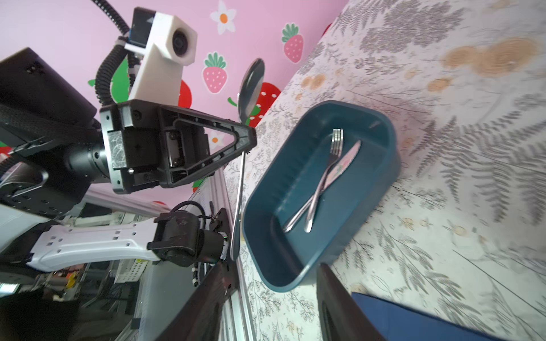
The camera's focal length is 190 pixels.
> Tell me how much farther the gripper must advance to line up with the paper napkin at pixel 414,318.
Around 0.04 m
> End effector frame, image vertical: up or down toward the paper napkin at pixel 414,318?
Down
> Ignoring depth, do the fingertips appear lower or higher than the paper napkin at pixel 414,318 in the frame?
Higher
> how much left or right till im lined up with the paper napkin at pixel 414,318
0.14 m to the right
